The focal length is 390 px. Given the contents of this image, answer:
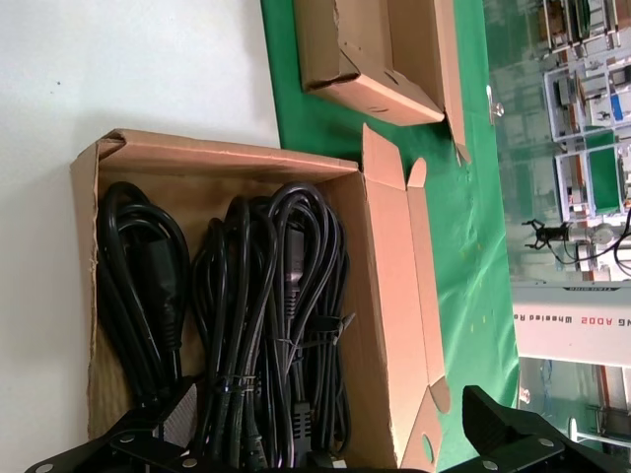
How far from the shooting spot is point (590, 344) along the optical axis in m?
1.39

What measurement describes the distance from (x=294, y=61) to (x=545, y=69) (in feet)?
17.94

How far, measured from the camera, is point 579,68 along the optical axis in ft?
14.53

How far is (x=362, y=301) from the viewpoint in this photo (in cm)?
29.6

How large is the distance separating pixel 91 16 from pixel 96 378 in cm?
18.9

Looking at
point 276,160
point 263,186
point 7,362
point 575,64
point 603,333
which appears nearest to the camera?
point 7,362

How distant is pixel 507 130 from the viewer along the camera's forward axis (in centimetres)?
329.2

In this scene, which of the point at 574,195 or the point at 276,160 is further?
the point at 574,195

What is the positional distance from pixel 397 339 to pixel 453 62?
1.504ft

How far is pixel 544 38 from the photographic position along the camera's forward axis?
4.58 meters

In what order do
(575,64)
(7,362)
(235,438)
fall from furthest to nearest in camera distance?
(575,64) → (235,438) → (7,362)

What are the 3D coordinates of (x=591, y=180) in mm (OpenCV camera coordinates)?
(3160, -661, 4410)

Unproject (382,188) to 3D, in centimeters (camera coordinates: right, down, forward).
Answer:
(6.0, -4.6, 36.2)

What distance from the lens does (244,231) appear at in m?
0.21

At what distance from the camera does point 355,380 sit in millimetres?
301

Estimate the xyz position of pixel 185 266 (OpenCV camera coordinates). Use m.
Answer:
(-0.070, 0.015, 0.204)

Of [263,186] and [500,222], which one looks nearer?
[263,186]

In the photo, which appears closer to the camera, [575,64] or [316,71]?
[316,71]

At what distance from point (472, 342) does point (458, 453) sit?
0.16 metres

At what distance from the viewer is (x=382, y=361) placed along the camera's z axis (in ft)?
0.96

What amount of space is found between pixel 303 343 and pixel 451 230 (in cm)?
35.4

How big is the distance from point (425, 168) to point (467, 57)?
1.021ft

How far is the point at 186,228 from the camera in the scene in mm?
231
